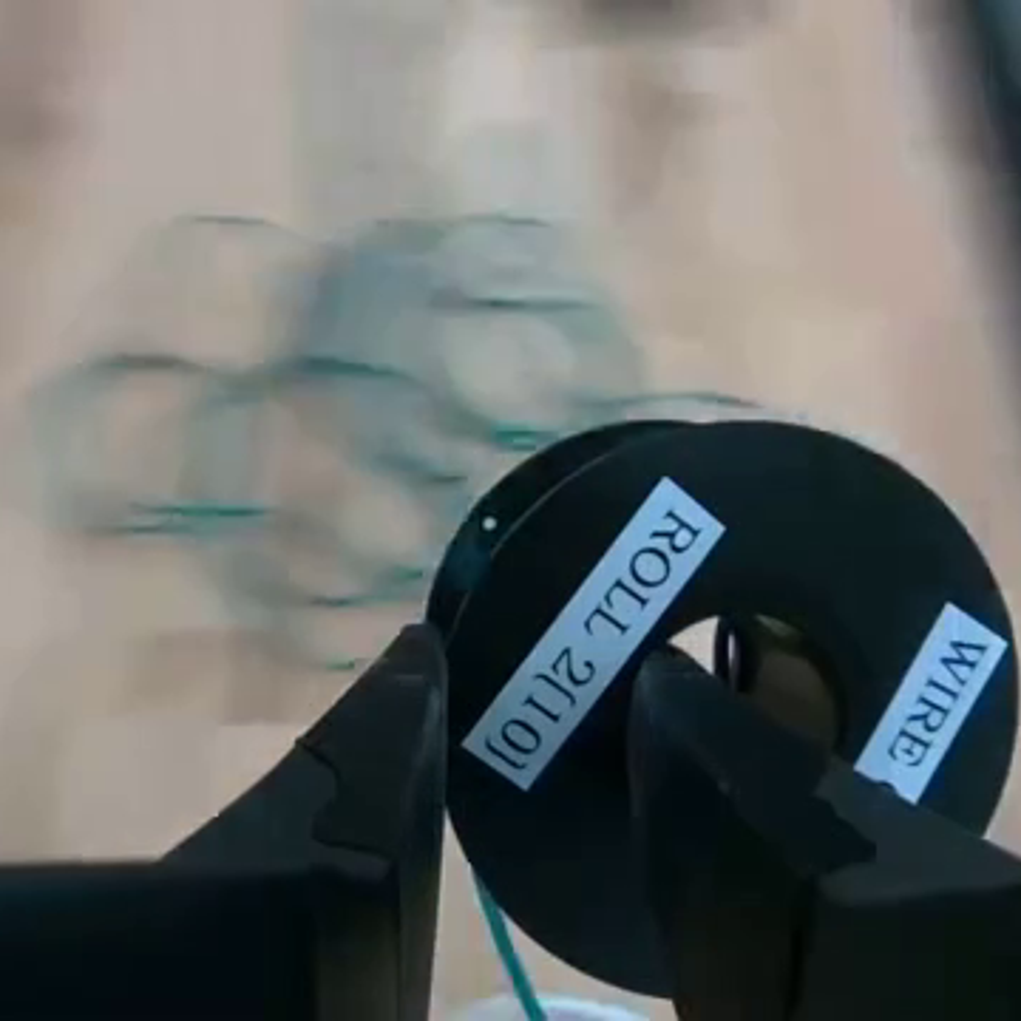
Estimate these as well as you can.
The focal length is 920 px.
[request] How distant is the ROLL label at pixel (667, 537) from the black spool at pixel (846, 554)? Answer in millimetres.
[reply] About 22 mm.
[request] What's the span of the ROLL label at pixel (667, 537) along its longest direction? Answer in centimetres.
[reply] It's 3.7 cm long.
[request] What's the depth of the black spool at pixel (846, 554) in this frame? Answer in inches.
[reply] About 4.2 in.
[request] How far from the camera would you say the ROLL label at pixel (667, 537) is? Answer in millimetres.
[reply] 104 mm.
